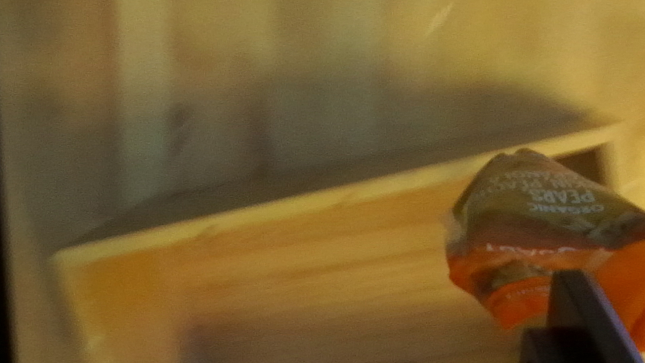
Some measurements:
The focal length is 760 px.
distance camera the baby food pouch at column 551, row 220
(in cm)
19.1 centimeters
I want to know how far the box at column 278, row 300 is from the camera. (in cm)
43.4 centimeters
From the camera, how far is the surface at column 513, row 165 in cm?
21.9 centimeters
Is the surface at column 107, row 116 more than 56 centimeters from where the picture was taken? Reply YES or NO.
NO
